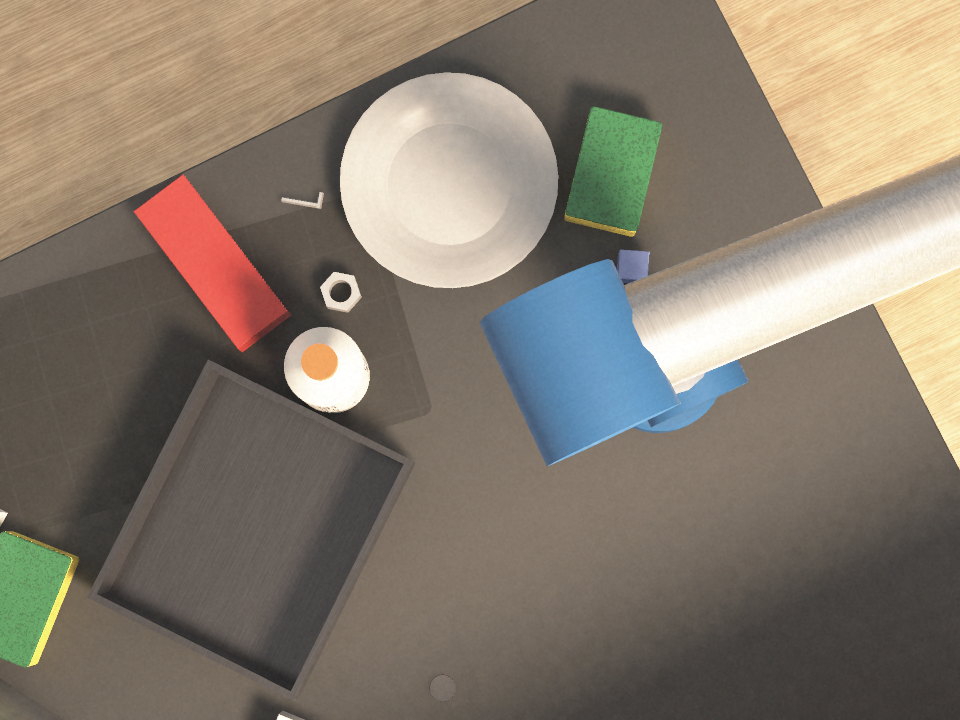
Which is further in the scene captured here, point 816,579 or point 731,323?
point 816,579

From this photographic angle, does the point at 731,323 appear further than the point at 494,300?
No

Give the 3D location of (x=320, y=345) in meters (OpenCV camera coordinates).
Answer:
(-0.132, -0.012, 1.575)

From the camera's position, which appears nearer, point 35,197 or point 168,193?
point 168,193

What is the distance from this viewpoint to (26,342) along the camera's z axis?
172.0 centimetres

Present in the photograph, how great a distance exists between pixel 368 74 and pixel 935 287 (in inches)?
32.14

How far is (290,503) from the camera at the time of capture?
170.3 cm

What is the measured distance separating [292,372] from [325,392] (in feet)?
0.109

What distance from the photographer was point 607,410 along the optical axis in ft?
3.596

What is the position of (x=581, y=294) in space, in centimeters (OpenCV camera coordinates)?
(5.9, -3.8, 110.4)

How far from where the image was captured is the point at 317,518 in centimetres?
170.2

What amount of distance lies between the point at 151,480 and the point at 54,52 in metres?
1.108

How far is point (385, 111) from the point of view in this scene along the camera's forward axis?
1.720m

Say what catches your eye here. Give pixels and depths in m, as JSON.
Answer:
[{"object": "sponge", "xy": [613, 171], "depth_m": 1.699}, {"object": "nut", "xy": [339, 279], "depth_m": 1.708}]

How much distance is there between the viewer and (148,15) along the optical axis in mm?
2589

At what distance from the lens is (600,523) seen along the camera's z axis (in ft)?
5.594

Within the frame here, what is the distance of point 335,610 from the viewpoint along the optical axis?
1641 mm

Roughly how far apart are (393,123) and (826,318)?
0.647 metres
